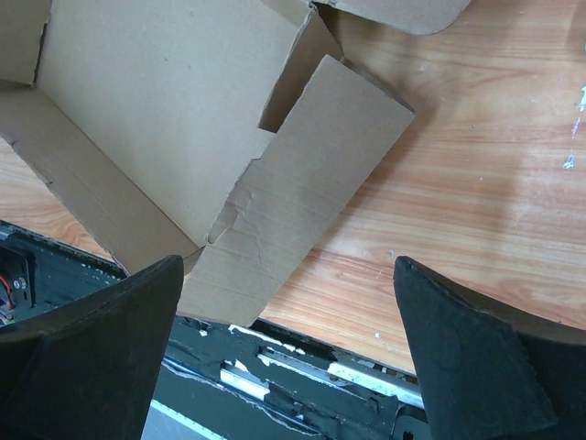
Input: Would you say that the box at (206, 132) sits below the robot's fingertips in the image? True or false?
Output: False.
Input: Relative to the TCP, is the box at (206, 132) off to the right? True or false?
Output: false
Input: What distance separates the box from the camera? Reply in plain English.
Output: By my estimate, the box is 267 mm from the camera.
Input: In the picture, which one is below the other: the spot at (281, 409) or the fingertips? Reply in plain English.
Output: In the picture, the spot at (281, 409) is below the fingertips.
